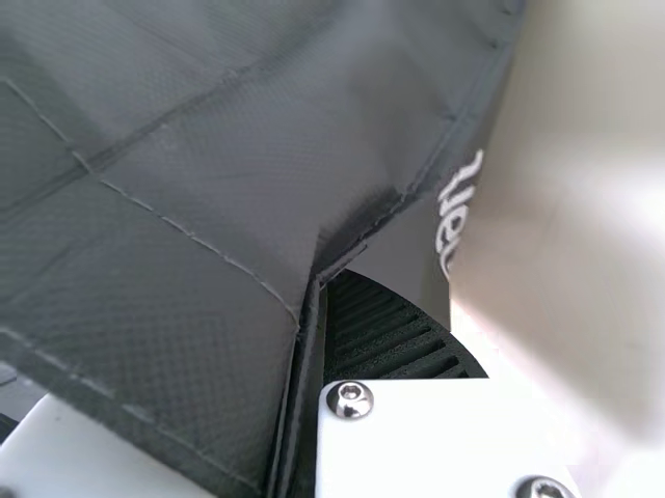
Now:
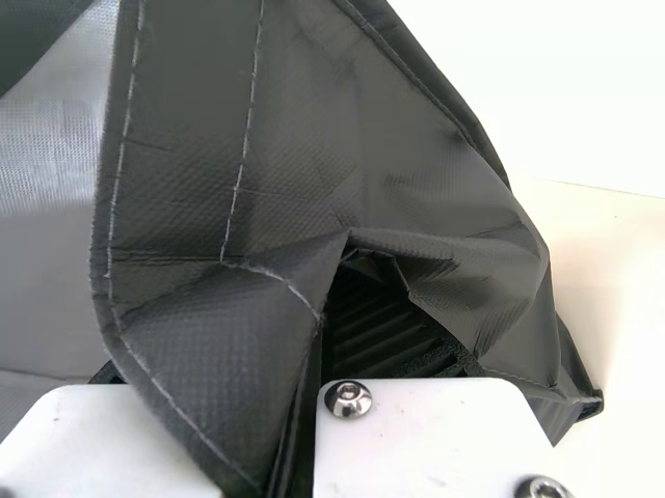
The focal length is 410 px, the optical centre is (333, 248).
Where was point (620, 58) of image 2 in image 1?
out of view
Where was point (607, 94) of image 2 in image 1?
out of view
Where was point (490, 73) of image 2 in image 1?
out of view
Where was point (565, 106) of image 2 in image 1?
out of view
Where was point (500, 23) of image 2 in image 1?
out of view
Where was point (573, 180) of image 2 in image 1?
out of view
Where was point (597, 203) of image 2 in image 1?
out of view
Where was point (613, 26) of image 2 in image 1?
out of view
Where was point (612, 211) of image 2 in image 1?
out of view
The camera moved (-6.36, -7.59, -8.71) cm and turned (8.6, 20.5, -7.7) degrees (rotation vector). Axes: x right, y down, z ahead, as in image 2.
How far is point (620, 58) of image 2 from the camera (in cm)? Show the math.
In image 1: out of view, so can't triangulate
Estimated depth ≈ 24.9 cm
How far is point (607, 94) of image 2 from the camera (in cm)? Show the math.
In image 1: out of view, so can't triangulate
Estimated depth ≈ 27.8 cm
